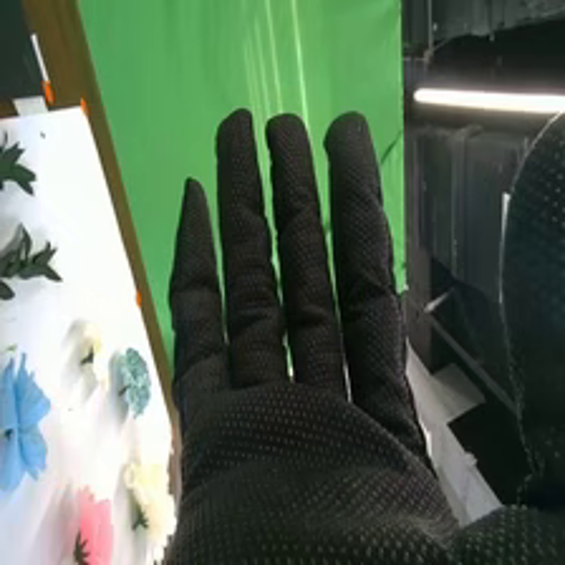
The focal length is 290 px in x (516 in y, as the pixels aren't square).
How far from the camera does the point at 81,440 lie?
0.809 feet

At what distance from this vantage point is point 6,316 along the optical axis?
7.70 inches

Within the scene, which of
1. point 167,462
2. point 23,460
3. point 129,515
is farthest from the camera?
point 167,462

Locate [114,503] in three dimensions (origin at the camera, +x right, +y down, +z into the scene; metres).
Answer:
(-0.165, 0.122, 0.274)

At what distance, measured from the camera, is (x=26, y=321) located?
0.693 feet

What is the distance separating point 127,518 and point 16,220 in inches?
7.25

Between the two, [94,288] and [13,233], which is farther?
[94,288]

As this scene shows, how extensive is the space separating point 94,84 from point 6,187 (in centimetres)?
22.0

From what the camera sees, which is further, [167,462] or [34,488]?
[167,462]

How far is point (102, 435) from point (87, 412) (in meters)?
0.023

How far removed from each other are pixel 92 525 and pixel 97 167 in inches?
9.58

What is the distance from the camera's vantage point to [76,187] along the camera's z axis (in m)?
0.305

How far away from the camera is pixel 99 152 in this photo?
37.2 cm

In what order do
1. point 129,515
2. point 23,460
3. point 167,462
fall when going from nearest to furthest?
point 23,460 → point 129,515 → point 167,462

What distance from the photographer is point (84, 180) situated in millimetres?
322

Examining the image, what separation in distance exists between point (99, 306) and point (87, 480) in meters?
0.107

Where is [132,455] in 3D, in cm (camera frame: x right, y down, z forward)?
(-17.2, 11.1, 31.9)

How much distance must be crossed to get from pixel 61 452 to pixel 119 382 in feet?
0.318

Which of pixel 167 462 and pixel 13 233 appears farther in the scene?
pixel 167 462

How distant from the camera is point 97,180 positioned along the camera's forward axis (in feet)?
1.154

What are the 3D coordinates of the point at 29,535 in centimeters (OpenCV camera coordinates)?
(-16.8, 9.5, 18.6)

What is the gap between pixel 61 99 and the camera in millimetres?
308

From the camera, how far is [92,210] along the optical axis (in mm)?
327
